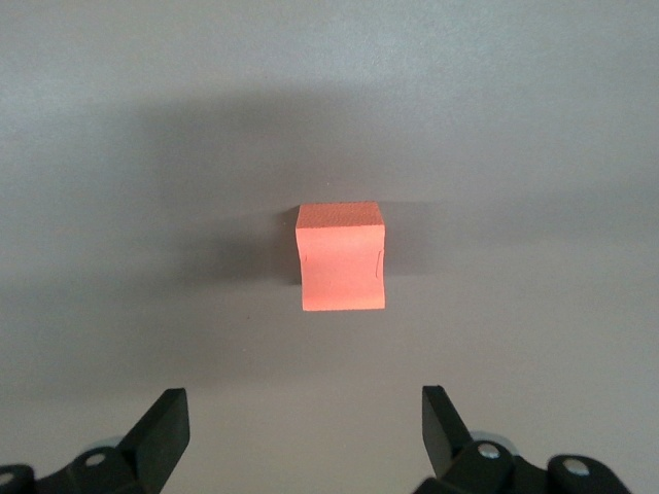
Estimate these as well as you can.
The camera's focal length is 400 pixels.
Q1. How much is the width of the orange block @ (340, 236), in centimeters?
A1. About 5.8 centimeters across.

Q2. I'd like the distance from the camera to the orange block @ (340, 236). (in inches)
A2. About 10.7 inches.

